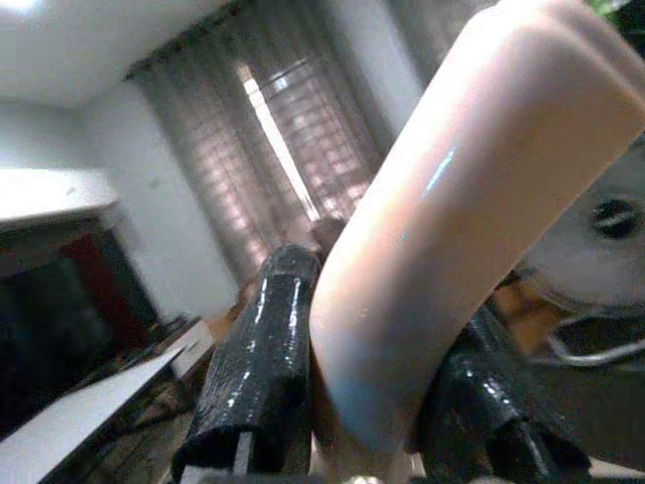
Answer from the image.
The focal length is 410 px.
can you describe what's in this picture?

it's a tilted, slightly blurry view of a room, with a shiny beige object close up between two black gripper fingers and a curtained window behind.

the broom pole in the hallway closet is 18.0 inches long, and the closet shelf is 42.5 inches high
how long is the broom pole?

18.0 inches

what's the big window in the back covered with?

grey curtains are hanging over the window.

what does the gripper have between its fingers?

a smooth, shiny beige object

Less than 3.1 inches between the lens and the point @ (454, 213)? Yes or no?

yes

